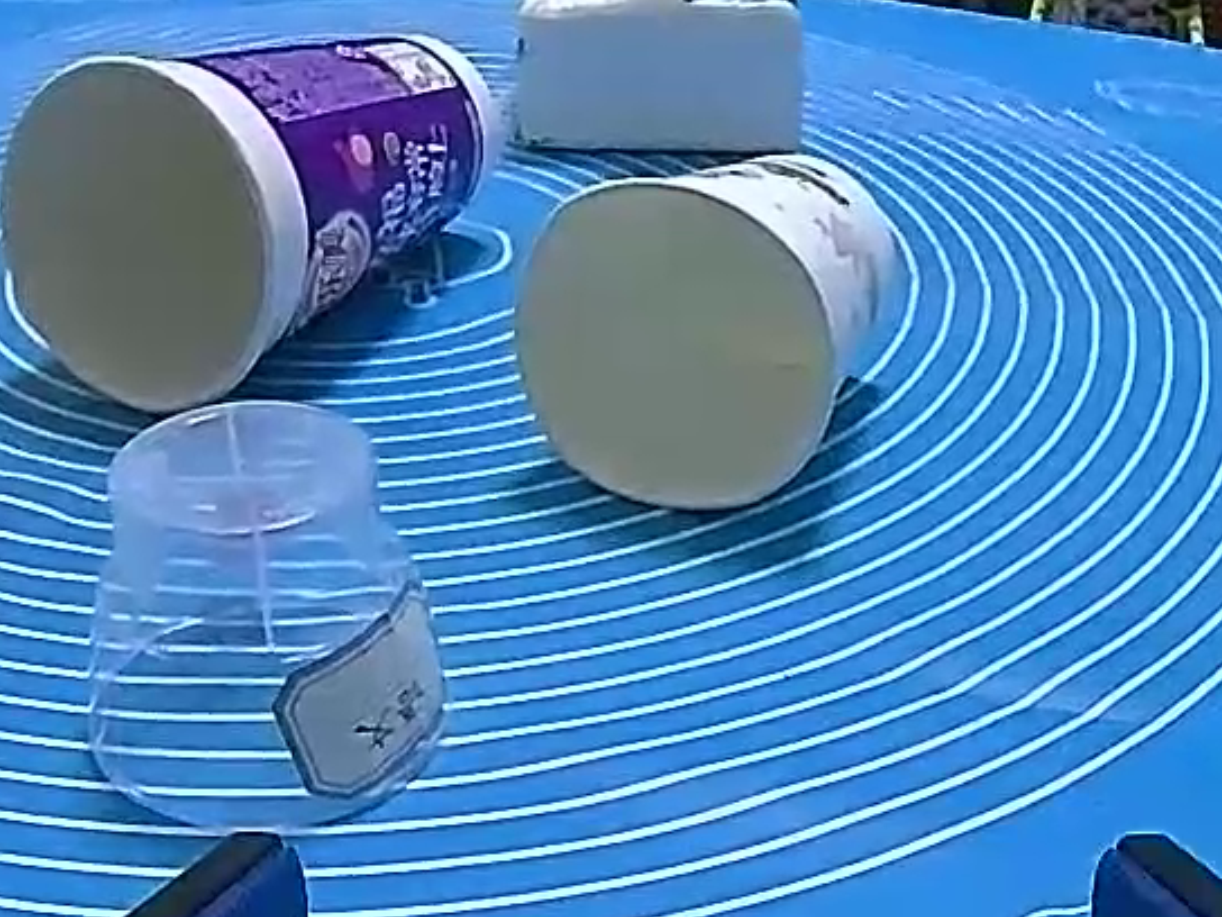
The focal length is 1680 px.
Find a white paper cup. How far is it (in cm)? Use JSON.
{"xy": [699, 327], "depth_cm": 33.3}
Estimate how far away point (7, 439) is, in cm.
36.0
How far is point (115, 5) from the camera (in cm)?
68.8
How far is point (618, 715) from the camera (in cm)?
29.0
